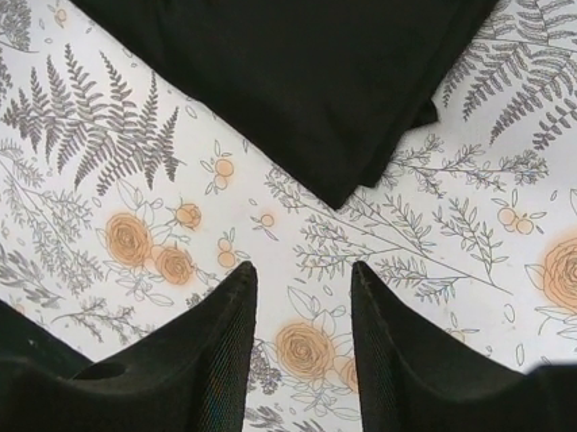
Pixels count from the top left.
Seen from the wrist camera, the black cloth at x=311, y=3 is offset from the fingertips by three millimetres right.
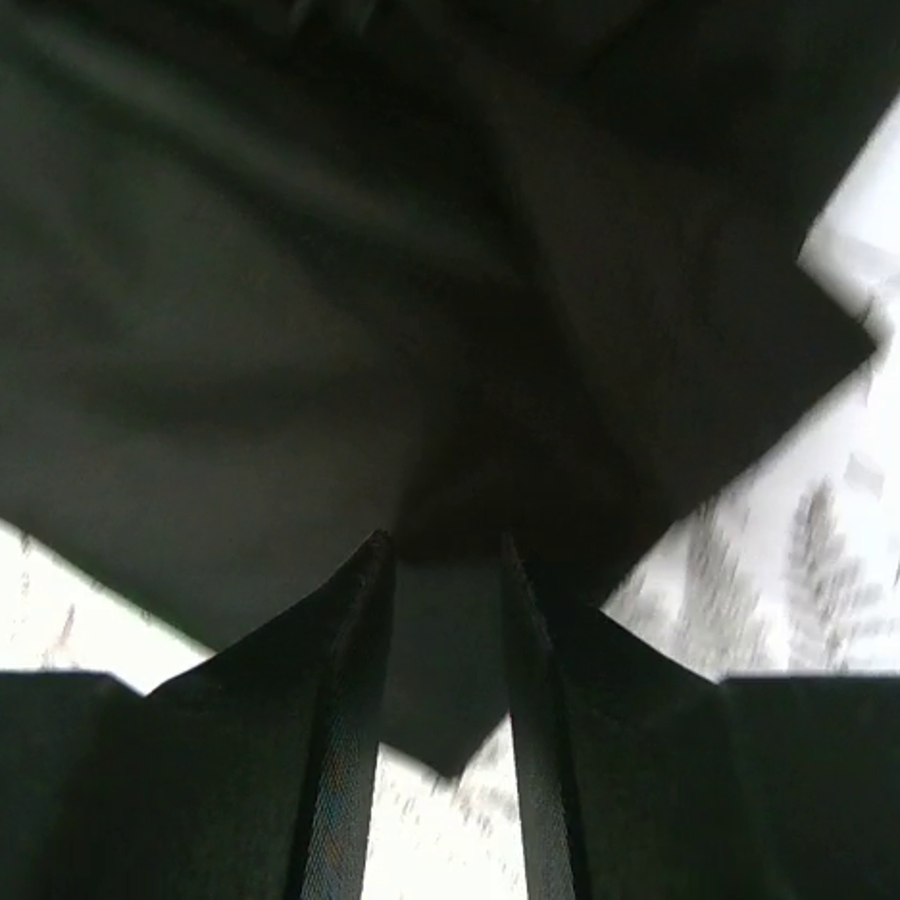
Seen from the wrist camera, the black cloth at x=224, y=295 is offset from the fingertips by forty-three millimetres left.
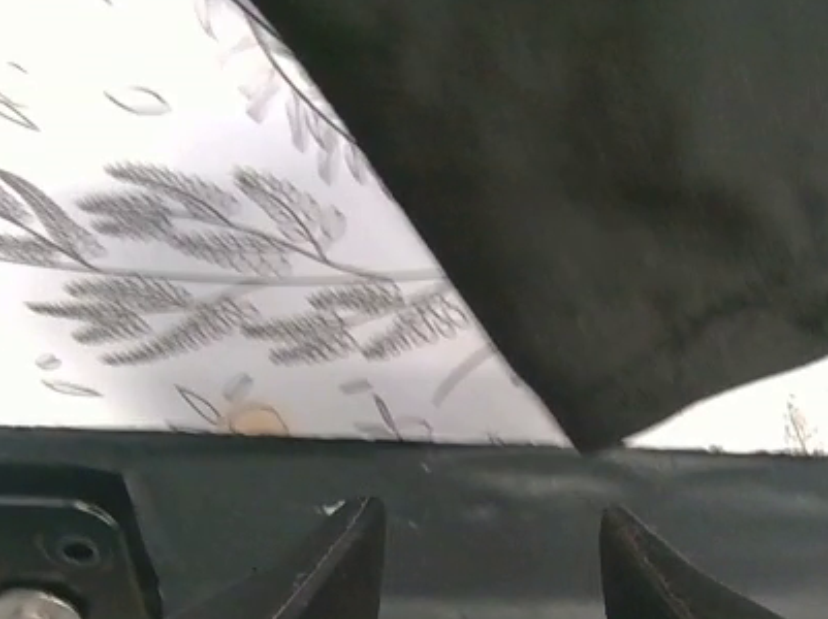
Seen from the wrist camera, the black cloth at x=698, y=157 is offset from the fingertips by thirty-three millimetres right.
